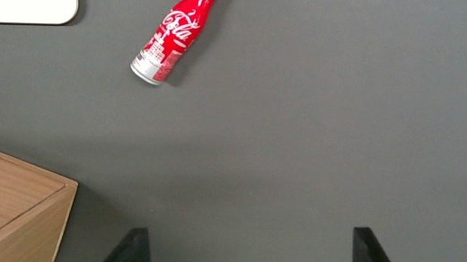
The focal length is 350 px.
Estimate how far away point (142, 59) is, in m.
0.503
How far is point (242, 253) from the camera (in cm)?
62.7
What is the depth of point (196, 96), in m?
0.563
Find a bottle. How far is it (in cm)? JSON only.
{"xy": [180, 29], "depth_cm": 48.9}
